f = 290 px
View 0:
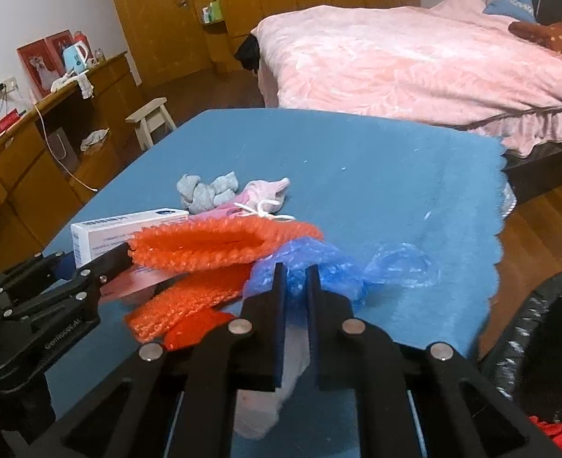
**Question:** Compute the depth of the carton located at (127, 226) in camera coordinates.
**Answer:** 18.6 centimeters

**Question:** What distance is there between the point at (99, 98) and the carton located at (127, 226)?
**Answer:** 181.7 centimeters

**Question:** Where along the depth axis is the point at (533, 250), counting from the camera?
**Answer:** 65.8 centimeters

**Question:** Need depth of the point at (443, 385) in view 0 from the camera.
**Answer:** 5.4 centimeters

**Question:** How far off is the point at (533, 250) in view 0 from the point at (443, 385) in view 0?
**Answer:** 98.8 centimeters

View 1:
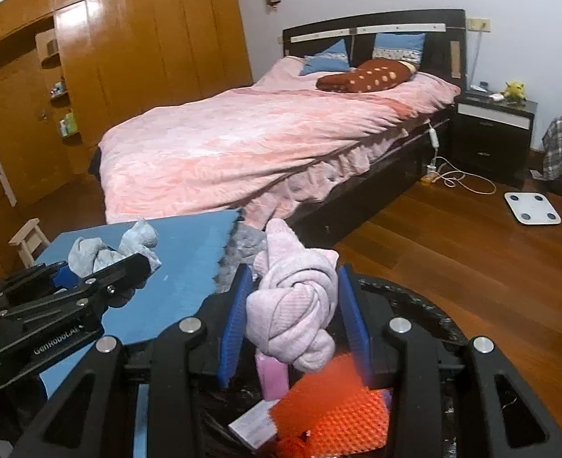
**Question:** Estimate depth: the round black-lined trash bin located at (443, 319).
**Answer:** 28.1 centimeters

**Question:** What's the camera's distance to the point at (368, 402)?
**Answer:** 28.7 centimeters

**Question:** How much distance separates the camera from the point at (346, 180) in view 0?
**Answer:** 32.6 centimeters

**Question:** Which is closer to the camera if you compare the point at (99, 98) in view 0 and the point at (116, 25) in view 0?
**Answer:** the point at (99, 98) in view 0

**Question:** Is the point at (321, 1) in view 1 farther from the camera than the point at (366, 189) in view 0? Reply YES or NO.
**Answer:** YES

